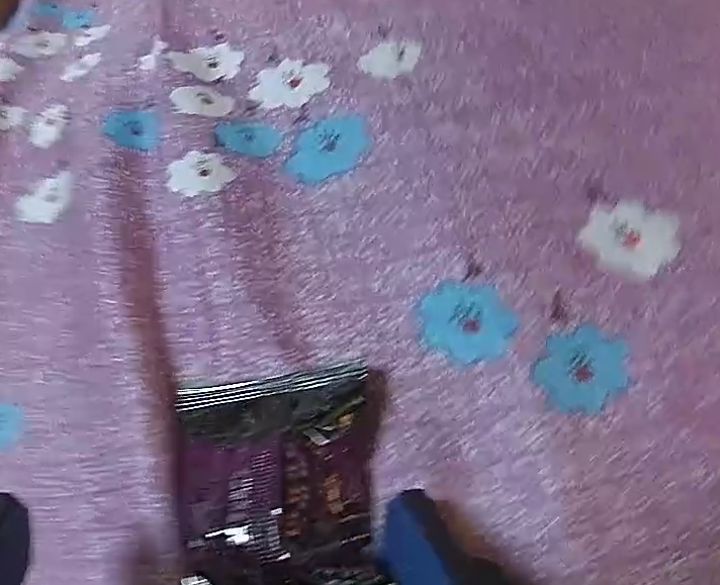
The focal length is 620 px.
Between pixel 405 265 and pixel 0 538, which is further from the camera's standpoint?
pixel 405 265

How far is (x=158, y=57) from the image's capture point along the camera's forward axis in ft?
0.716

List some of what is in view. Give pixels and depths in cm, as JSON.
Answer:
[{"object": "purple snack packet", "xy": [277, 501], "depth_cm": 12.5}]

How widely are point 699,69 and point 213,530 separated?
20.0 centimetres

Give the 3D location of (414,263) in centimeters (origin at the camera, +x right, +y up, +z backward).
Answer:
(1.4, 0.7, -15.6)

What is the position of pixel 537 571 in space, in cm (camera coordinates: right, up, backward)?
(3.8, -5.4, -11.3)

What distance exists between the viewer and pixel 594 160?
0.164 metres

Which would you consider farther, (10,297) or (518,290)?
(10,297)

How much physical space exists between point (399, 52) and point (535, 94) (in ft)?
0.160

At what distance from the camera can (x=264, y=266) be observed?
0.162 metres

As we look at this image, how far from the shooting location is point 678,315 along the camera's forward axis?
0.448ft

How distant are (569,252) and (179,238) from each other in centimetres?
10.6

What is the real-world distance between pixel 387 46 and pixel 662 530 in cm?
16.7

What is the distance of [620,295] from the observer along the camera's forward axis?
0.142 meters

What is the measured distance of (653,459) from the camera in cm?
12.1

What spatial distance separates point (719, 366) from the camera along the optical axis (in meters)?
0.128

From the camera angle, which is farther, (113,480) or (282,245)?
(282,245)

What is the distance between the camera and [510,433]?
13.0 centimetres
